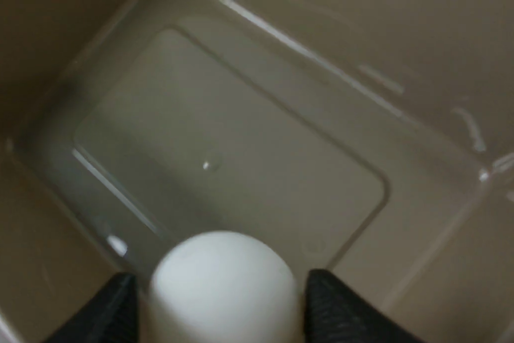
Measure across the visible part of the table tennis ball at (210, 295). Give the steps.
Real size ≈ 3.7 cm
Edges: (148, 295), (299, 295)
Size in pixels = 299 - 148 = 151 px
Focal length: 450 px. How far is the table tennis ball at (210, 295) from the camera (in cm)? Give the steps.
Distance from the camera = focal length · real size / size in pixels = 450 · 3.7 / 151 = 11.0 cm
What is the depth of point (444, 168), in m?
0.237
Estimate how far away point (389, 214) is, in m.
0.238
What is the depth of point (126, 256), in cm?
26.9
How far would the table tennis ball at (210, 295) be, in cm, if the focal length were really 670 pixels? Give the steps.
Distance from the camera = focal length · real size / size in pixels = 670 · 3.7 / 151 = 16.4 cm
